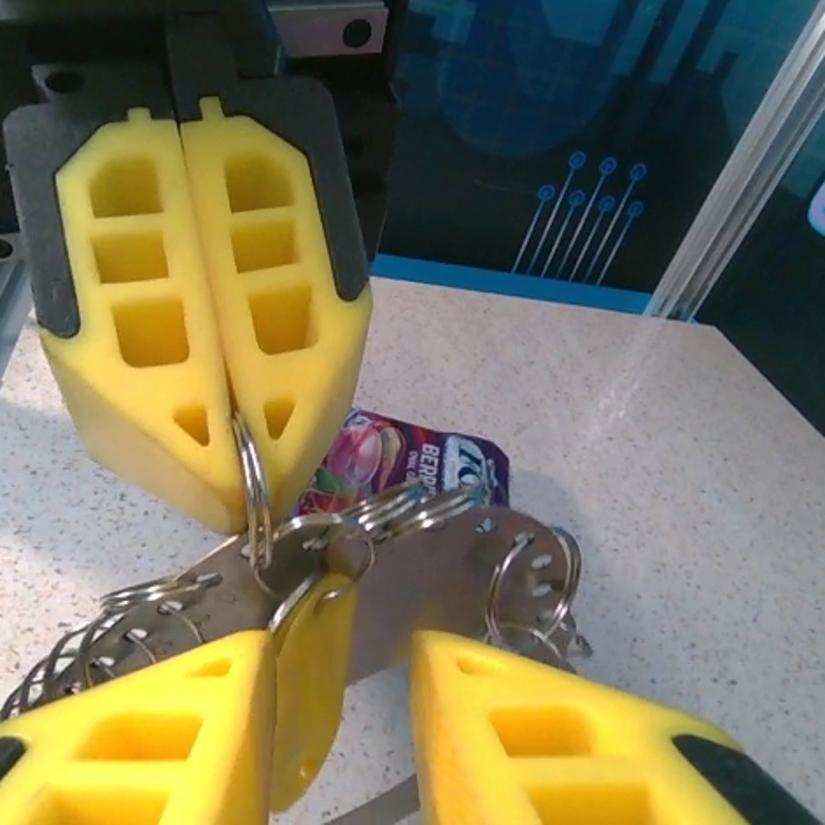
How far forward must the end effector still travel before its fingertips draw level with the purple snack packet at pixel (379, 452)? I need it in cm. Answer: 30.1 centimeters.
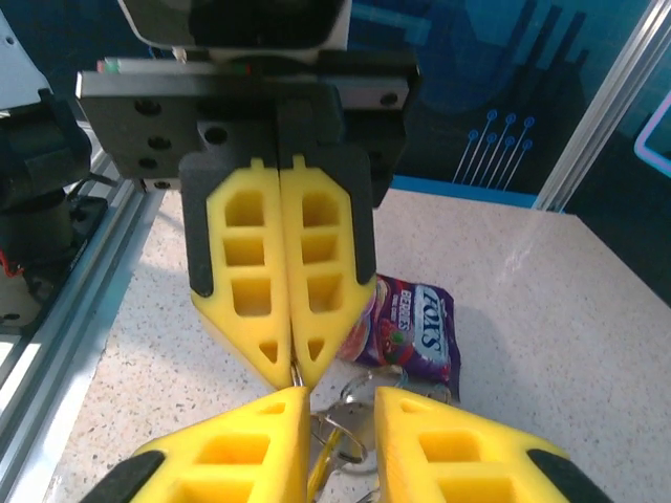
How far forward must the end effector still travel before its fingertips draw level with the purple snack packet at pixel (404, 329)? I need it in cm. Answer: 24.8 centimeters.
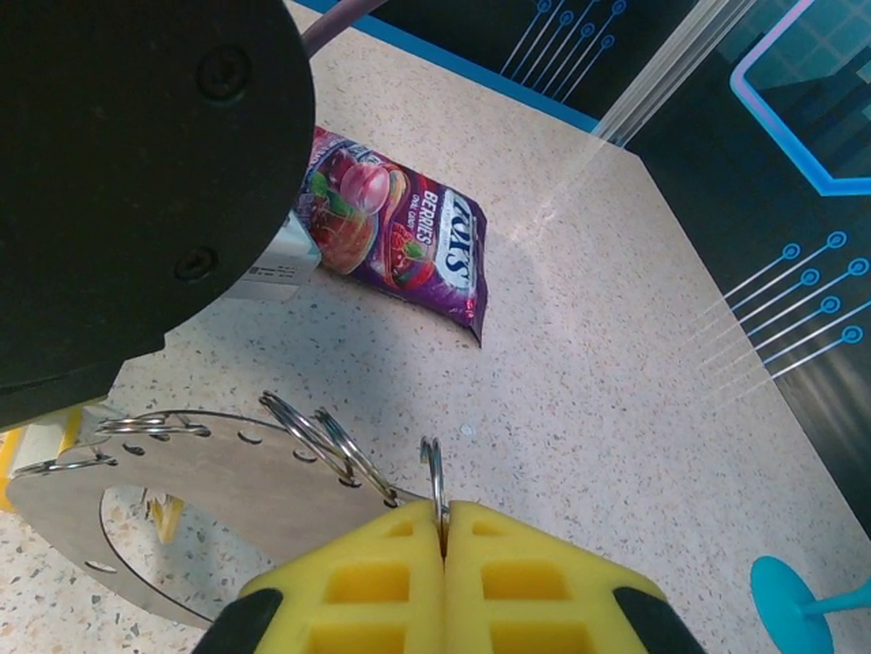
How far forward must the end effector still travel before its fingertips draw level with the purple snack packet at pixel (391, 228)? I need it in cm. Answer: 27.1 centimeters.
